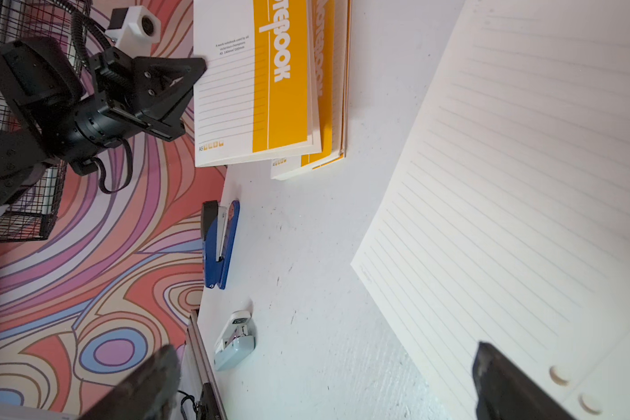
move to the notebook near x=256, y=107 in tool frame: 3.1 inches left, then 0.7 inches up, then 10.0 inches forward
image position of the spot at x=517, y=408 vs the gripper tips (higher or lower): lower
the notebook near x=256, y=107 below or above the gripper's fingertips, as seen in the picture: above
